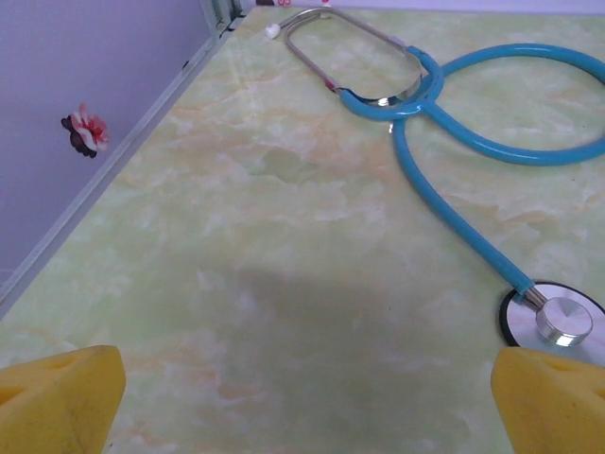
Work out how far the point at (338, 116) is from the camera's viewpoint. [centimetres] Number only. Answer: 26.8
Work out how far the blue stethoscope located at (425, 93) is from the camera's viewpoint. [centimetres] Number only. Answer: 24.7
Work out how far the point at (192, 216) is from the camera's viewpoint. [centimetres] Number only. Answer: 23.1
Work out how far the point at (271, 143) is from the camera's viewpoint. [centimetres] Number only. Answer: 26.1
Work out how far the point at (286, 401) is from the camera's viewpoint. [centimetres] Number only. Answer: 16.2
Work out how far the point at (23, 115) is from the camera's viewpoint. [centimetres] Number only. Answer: 26.7
